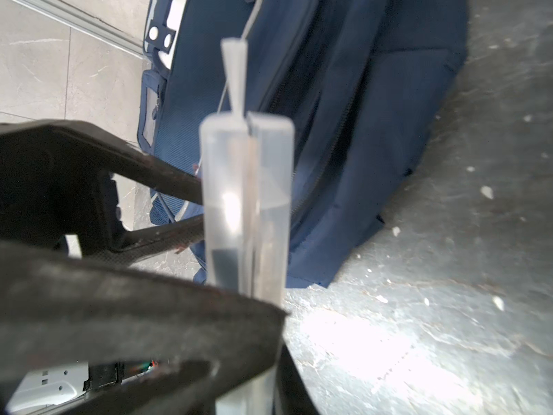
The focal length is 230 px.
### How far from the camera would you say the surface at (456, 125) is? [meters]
0.159 meters

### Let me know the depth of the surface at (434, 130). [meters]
0.166 meters

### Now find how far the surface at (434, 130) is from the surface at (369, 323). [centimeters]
13.4 centimeters

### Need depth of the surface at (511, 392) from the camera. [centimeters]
13.9 centimeters

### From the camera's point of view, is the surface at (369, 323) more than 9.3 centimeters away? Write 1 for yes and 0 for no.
1

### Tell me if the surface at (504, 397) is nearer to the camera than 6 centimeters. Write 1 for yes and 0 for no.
0

